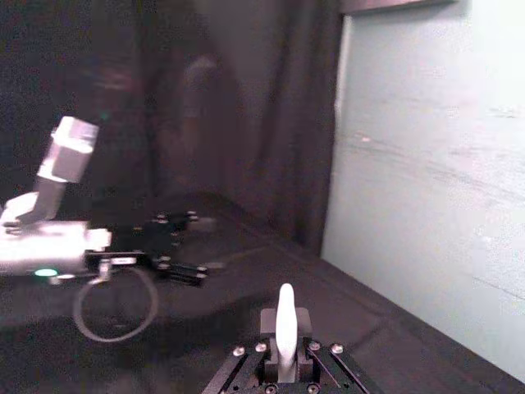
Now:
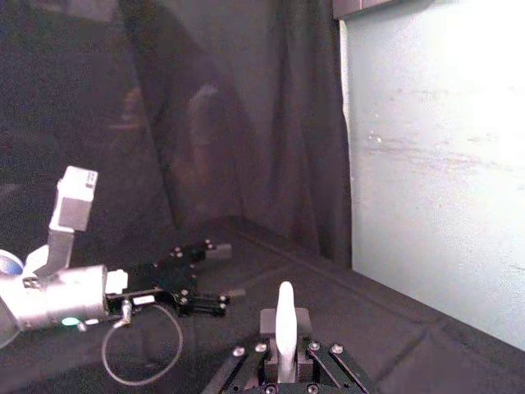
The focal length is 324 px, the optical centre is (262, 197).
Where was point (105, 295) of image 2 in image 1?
[86, 250]
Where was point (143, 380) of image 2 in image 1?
[115, 338]
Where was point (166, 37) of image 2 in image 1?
[171, 1]
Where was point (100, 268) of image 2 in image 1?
[83, 223]
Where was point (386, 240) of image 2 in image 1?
[358, 236]
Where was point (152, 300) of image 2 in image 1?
[133, 261]
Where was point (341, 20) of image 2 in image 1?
[347, 17]
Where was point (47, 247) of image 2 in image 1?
[35, 194]
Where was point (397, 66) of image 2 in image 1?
[394, 70]
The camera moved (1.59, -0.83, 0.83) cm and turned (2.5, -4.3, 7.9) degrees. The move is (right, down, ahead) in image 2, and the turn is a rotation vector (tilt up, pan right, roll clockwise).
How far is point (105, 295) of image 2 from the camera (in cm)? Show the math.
Match in image 1: (86, 250)
Lens distortion: small
With the camera's turn undone = (86, 250) rotated by (-2.5, 4.3, -7.9) degrees = (124, 284)
Parallax in x = 124 - 105 = 19 px
Pixels from centre = 124 - 262 = -138 px
Depth = (focal length * move right - pixels from centre * move ahead) / parallax = (324 * 1.59 - (-138) * 0.83) / 19 = (515.16 - (-114.54)) / 19 = 629.7 / 19 = 33.1 cm
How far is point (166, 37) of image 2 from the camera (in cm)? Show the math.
Match in image 1: (171, 1)
Lens distortion: small
With the camera's turn undone = (171, 1) rotated by (-2.5, 4.3, -7.9) degrees = (175, 35)
Parallax in x = 175 - 166 = 9 px, too small to triangulate
Estimated depth ~ 67.4 cm
